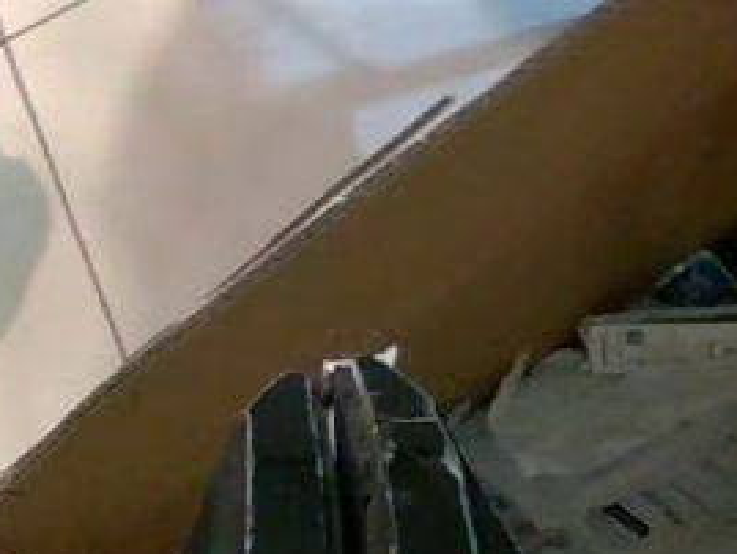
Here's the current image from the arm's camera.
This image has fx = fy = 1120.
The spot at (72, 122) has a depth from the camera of 0.939 meters.
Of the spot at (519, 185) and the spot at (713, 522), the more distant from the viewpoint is the spot at (713, 522).
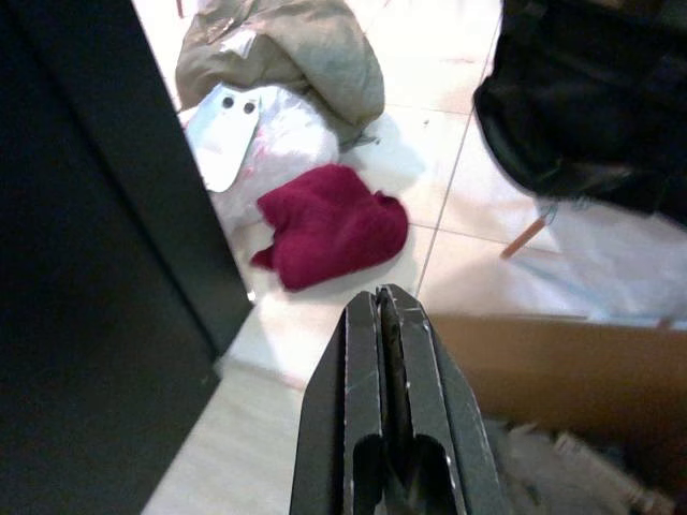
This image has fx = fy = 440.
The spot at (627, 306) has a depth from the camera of 0.770 meters.
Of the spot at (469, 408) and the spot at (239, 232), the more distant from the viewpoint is the spot at (239, 232).
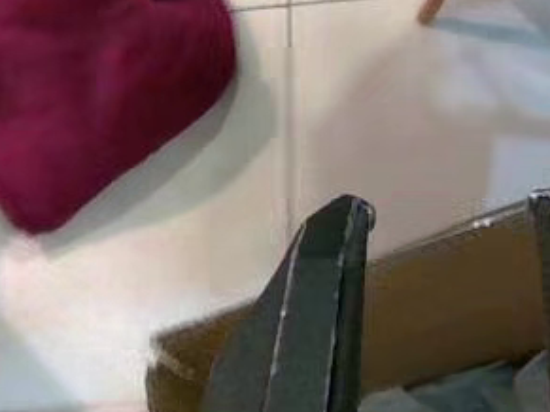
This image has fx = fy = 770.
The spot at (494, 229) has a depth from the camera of 0.388 meters.
